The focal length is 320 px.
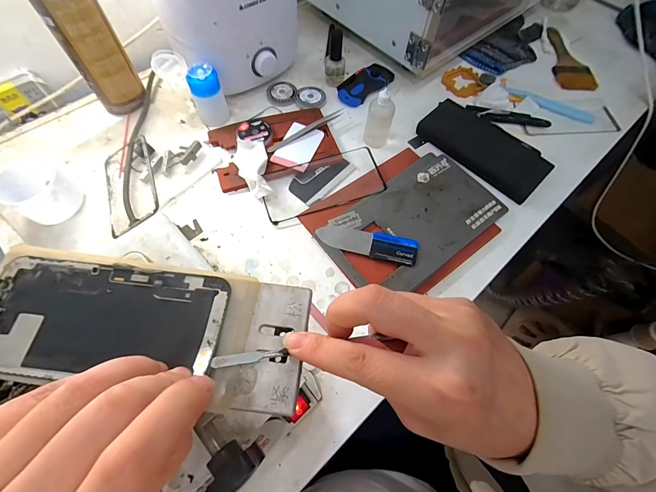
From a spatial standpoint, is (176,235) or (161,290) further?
(176,235)

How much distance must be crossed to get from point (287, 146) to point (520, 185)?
0.318m

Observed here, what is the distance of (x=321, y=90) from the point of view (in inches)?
19.87

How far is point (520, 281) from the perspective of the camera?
1130 millimetres

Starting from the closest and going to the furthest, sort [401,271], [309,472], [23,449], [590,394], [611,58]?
[23,449] → [590,394] → [309,472] → [401,271] → [611,58]

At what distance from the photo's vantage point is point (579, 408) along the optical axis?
0.643ft

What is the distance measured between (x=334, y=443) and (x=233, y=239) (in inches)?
9.75

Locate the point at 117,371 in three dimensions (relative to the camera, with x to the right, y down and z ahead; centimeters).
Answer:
(-8.9, 5.3, 13.4)

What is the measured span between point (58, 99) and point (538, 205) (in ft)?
2.291

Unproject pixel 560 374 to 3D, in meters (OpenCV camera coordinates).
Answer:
(0.153, 0.085, 0.210)

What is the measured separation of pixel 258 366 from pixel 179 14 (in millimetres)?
429

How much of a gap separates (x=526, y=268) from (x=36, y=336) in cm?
125.8

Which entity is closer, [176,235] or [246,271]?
[176,235]

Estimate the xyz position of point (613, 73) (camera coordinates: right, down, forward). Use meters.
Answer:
(0.542, -0.328, 0.603)

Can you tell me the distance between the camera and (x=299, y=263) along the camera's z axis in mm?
382

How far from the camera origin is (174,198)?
1.355ft

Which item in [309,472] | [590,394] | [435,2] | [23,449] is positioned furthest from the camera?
[435,2]

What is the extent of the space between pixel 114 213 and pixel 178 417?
35.5 cm

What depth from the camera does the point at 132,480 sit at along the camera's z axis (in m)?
0.099

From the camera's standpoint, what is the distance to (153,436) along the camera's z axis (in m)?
0.108

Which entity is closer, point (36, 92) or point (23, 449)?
point (23, 449)

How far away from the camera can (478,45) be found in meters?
0.568

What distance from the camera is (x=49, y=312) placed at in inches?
7.69
